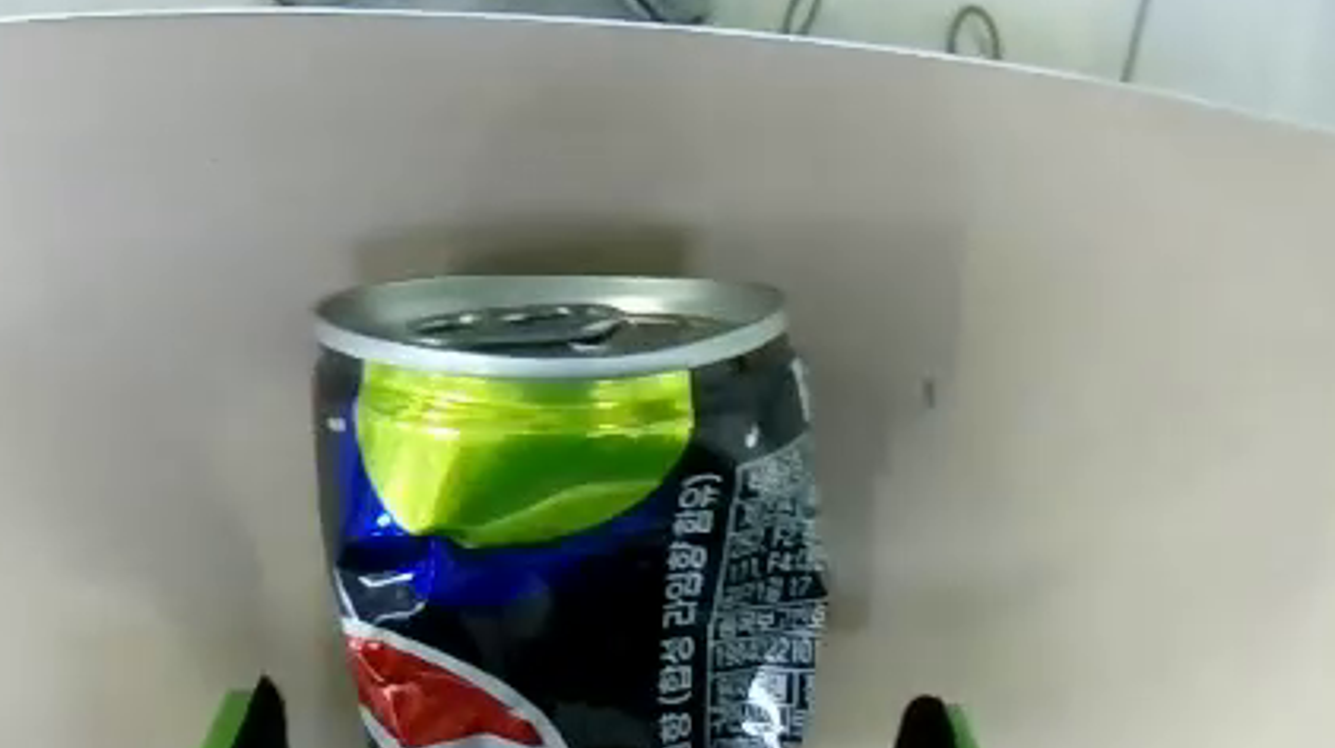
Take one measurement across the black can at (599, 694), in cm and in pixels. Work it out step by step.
True span ≈ 4.7 cm
Endpoints: (359, 711), (814, 679)
Span in the image = sqrt((814 - 359)^2 + (711 - 679)^2) = 456 px
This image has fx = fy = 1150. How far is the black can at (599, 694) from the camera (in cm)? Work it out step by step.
Distance from the camera = focal length * true span / span in the image = 1150 * 4.7 / 456 = 11.9 cm
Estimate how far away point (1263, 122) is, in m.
0.145
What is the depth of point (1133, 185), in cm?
14.6
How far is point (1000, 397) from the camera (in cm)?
15.2
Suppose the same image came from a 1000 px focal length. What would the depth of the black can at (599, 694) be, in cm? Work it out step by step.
Distance from the camera = focal length * true span / span in the image = 1000 * 4.7 / 456 = 10.3 cm
